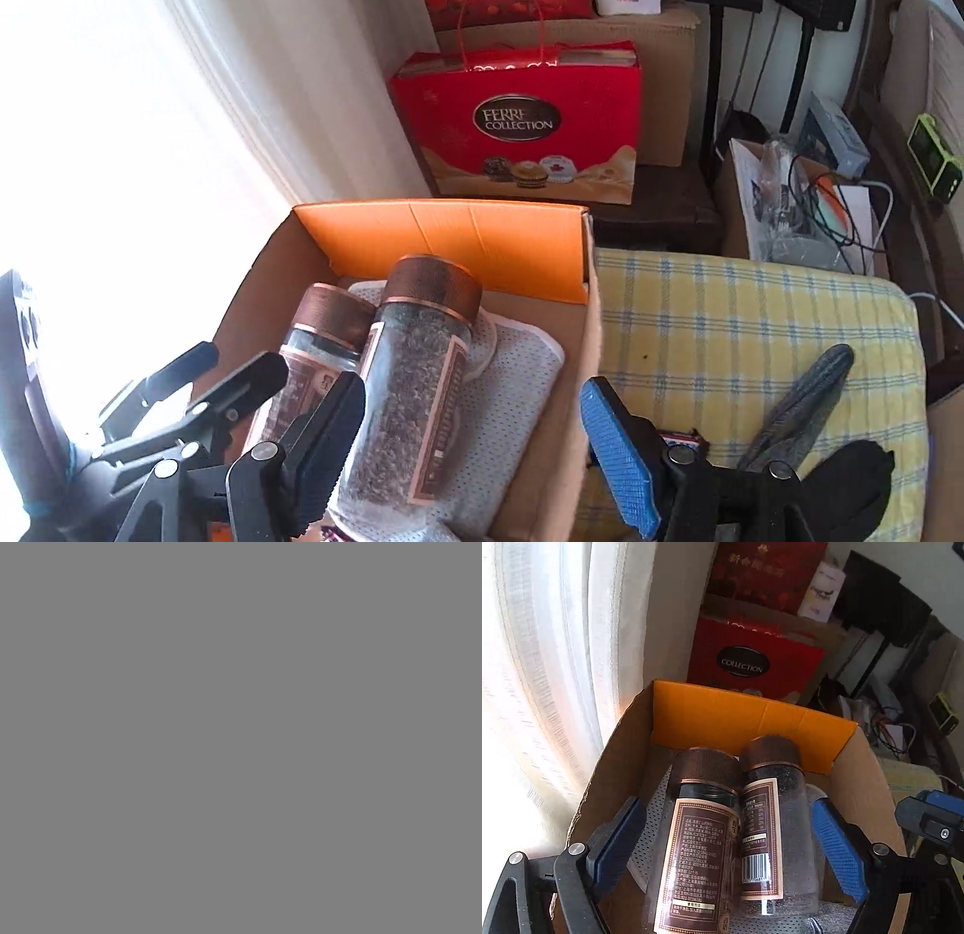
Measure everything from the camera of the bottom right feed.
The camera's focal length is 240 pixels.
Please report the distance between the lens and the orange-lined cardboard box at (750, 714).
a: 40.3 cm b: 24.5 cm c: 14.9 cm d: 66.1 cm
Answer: b: 24.5 cm
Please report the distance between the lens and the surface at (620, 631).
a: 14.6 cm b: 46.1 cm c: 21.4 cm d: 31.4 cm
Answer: a: 14.6 cm
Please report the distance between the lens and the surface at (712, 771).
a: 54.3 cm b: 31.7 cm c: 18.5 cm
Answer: c: 18.5 cm
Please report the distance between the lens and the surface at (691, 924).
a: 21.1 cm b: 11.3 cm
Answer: b: 11.3 cm
